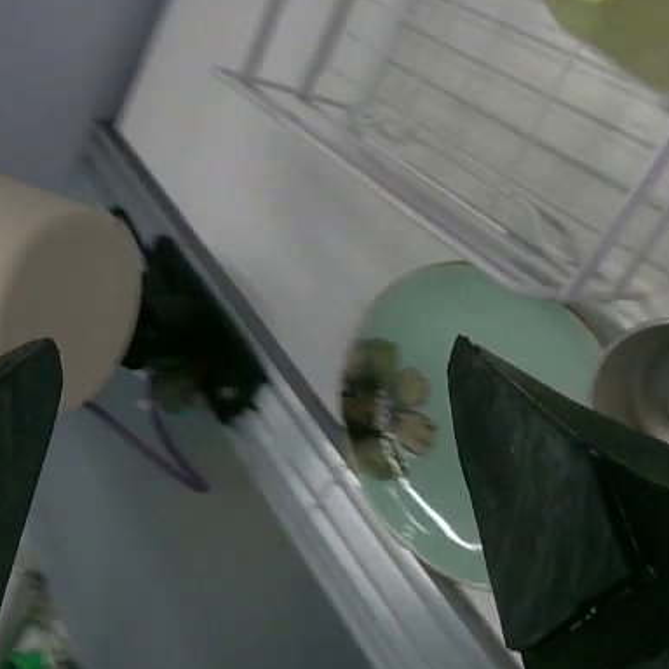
Input: In the picture, would the rack at <582, 185> be moved right or left to get to the mint-green plate at <446, 302>?
Output: left
Input: Relative to the photo, should the rack at <582, 185> be pushed down or up so it arrives at the mint-green plate at <446, 302>?
Output: down
